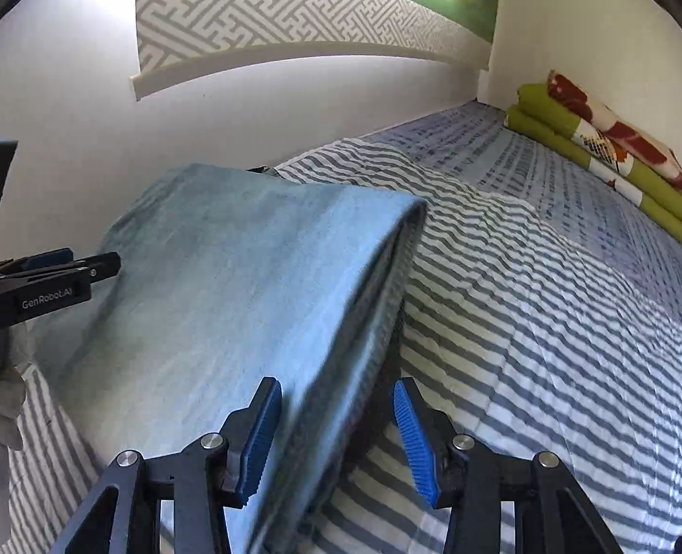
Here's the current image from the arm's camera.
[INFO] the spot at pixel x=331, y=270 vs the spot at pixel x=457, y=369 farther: The spot at pixel x=457, y=369
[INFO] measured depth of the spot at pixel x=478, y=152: 62.8 cm
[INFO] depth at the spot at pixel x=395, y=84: 61.0 cm
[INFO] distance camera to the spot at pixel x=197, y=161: 35.0 cm
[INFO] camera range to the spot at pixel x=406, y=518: 15.1 cm
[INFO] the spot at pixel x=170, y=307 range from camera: 16.7 cm
